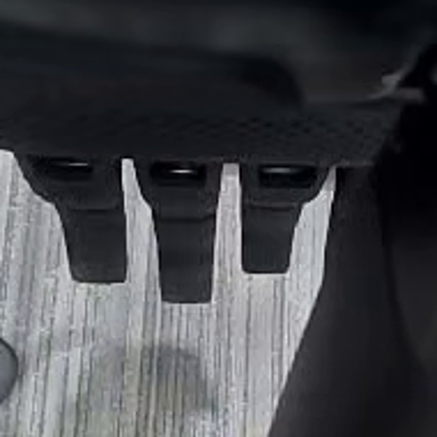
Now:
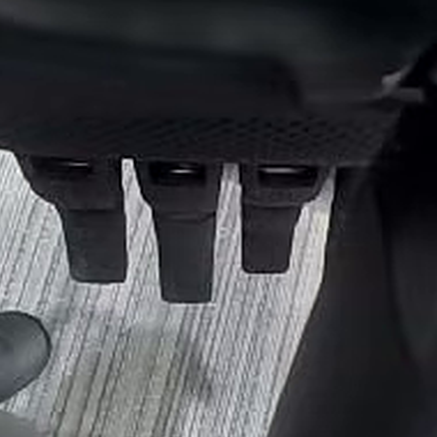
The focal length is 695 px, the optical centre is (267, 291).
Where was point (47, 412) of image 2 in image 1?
[25, 425]
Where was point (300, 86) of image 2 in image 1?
on the gripper
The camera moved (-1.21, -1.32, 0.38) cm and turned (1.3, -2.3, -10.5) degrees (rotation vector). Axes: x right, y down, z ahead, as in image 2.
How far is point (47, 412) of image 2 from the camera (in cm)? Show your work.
Match in image 1: (25, 425)
Lens distortion: small
Without the rotation = (25, 425) rotated by (-1.3, 2.3, 10.5) degrees = (33, 396)
Parallax in y = 396 − 412 = -16 px
Pixels from centre = 396 − 291 = 105 px
Depth = (focal length × move down − pixels from centre × move ahead) / parallax = (695 × (-1.32) − 105 × 0.38) / (-16) = (-917.4 − 39.9) / (-16) = -957.3 / (-16) = 59.8 cm
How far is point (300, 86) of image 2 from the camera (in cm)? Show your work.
Match in image 1: it moves with the camera, so can't triangulate
Depth ≈ 6.2 cm
